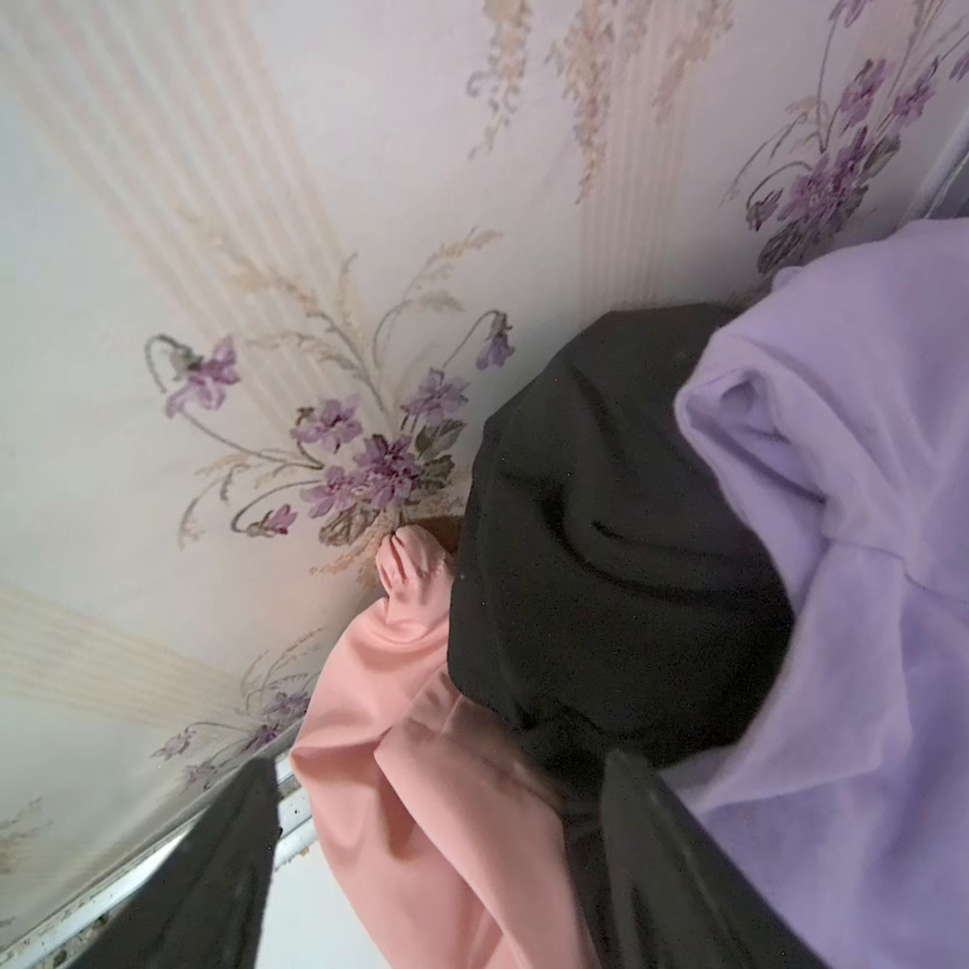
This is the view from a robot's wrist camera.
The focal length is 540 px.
[request] The lilac cloth seen at x=947, y=418 should sit in the middle of the final image. Trimming is not allowed, only adding canvas: which side, left or right?
1: left
2: right
[reply] 2
[request] A person stands in front of the camera, facing it. Which of their hands, left or right, is nearer to the lilac cloth seen at x=947, y=418?
1: left
2: right
[reply] 1
